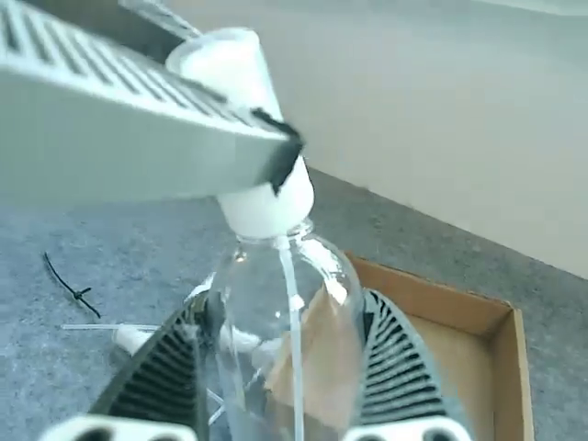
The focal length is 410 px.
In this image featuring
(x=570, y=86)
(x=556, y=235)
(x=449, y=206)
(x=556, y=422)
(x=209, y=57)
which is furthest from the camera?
(x=449, y=206)

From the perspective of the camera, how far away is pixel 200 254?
41.8 cm

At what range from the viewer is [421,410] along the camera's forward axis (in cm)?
8.0

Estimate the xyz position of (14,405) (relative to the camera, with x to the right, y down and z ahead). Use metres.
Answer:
(-0.187, 0.119, 0.266)

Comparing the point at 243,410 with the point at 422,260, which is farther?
the point at 422,260

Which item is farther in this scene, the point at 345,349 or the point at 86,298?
the point at 86,298

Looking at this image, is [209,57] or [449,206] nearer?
[209,57]

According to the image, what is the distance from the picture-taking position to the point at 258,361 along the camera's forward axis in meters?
0.107

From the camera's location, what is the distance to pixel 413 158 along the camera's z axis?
50.2 cm

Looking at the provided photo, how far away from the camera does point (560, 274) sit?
453 millimetres

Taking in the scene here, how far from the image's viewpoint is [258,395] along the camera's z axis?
0.359 ft

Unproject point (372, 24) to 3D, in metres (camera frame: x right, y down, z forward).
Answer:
(0.078, -0.224, 0.474)

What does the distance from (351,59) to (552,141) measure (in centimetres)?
24.0

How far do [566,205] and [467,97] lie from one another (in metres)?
0.151

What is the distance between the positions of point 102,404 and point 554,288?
0.460m

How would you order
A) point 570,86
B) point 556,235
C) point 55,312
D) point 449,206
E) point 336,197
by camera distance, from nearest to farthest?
point 55,312 < point 570,86 < point 556,235 < point 449,206 < point 336,197

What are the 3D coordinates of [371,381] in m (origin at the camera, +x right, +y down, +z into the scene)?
(0.014, 0.035, 0.090)

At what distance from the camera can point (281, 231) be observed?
0.106m

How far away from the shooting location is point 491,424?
0.287 metres

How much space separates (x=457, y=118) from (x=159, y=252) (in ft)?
1.142

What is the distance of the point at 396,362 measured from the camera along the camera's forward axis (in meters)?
0.092

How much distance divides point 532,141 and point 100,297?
0.438m

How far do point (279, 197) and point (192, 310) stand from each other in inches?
1.53
